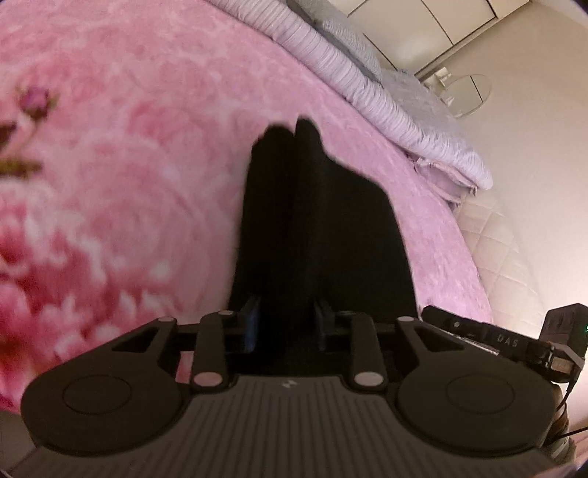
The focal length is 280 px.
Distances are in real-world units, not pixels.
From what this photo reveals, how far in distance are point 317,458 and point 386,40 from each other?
2520 millimetres

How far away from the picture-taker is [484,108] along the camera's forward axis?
1.418m

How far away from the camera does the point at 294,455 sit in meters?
0.037

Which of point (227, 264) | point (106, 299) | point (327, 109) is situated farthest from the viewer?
point (327, 109)

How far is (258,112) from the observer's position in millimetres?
376

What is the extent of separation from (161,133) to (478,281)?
1222mm

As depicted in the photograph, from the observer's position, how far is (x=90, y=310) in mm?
111

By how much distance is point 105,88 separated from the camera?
0.187 m

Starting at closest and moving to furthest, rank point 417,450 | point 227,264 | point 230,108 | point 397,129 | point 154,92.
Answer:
1. point 417,450
2. point 227,264
3. point 154,92
4. point 230,108
5. point 397,129

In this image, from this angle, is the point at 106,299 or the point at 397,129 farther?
the point at 397,129

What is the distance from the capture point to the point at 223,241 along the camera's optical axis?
20.4cm

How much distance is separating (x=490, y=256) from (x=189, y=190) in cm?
130.2

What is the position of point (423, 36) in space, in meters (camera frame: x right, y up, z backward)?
(1.158, 1.692, -1.674)

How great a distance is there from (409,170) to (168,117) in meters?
0.924

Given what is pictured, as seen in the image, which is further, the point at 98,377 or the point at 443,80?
the point at 443,80

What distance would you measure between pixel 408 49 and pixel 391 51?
0.170 meters

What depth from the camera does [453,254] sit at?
83.9 cm

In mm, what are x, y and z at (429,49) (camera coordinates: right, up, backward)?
(1250, 1636, -1775)

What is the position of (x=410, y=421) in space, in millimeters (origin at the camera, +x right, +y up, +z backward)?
(25, -38, -42)

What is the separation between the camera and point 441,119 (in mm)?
1020

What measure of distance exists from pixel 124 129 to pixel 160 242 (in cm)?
10.8

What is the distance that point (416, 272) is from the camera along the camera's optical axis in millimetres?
474

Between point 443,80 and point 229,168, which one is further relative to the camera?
point 443,80
